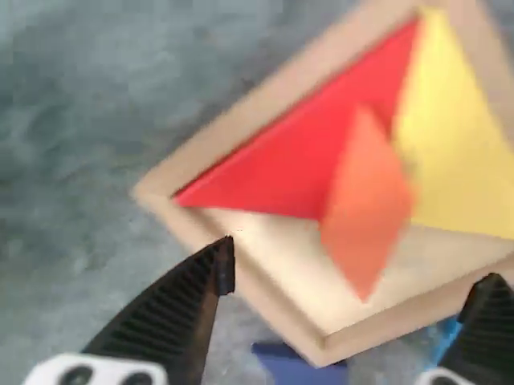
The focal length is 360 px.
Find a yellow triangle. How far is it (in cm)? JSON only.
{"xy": [452, 146], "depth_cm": 11.3}
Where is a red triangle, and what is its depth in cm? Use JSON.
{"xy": [279, 174], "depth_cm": 12.0}
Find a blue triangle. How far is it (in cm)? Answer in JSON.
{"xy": [287, 368], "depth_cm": 17.6}
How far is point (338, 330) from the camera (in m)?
0.17
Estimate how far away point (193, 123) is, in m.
0.12
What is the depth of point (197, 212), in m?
0.14
